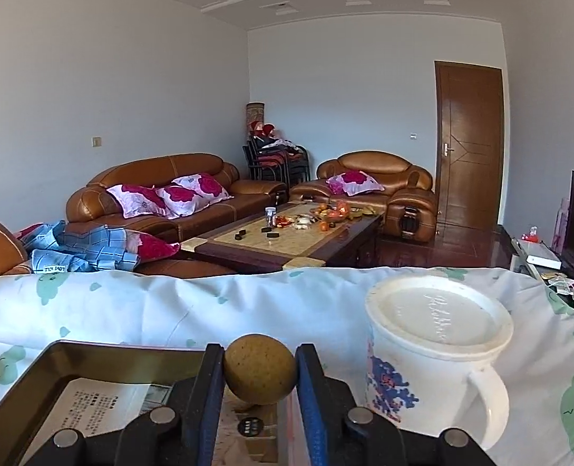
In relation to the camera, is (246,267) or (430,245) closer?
(246,267)

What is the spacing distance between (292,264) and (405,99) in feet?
10.954

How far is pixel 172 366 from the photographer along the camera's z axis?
0.223 m

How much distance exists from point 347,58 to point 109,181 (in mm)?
3300

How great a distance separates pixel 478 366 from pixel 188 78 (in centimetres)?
397.7

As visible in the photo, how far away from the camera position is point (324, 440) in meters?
0.067

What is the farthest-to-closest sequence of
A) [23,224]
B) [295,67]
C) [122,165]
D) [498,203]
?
[295,67]
[498,203]
[122,165]
[23,224]

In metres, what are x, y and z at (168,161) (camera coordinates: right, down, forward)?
(-1.155, -0.731, 3.028)

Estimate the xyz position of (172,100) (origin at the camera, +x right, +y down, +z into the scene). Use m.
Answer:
(-1.226, -1.510, 3.237)

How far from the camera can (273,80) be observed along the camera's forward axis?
4.309m

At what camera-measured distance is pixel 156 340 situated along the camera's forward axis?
26.1 centimetres

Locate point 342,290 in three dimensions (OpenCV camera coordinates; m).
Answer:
(0.051, 0.052, 0.292)

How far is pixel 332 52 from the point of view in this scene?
3.892 meters

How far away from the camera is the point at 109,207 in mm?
2223

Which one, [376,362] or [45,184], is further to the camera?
[45,184]

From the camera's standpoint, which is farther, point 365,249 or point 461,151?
point 461,151

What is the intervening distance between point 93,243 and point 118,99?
6.515 ft

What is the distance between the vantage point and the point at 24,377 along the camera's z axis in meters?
0.164

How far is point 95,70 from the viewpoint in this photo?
2.334m

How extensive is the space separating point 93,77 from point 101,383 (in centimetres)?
306.6

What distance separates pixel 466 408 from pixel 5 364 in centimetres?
40.9

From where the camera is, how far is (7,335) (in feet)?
0.805

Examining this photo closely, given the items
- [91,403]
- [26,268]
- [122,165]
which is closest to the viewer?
[91,403]
